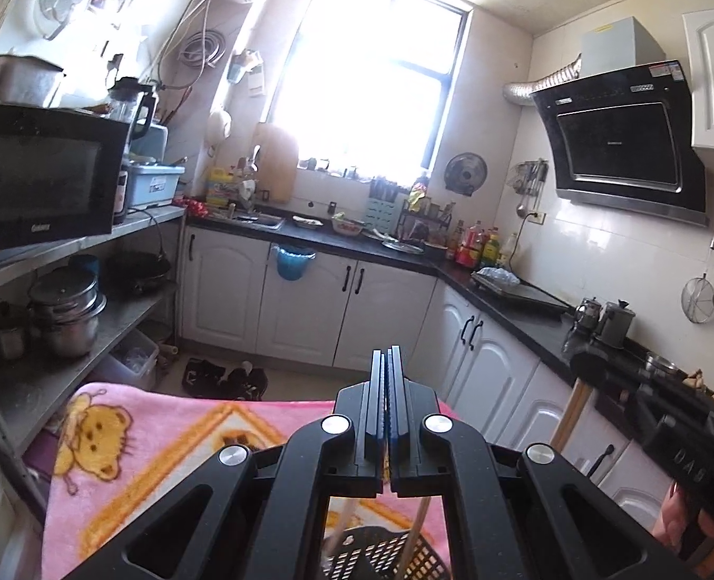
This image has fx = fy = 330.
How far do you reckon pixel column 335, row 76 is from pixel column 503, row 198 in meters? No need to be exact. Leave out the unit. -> 1.4
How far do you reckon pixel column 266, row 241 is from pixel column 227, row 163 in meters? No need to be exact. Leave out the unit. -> 0.7
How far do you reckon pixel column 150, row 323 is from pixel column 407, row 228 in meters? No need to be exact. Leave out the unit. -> 1.5
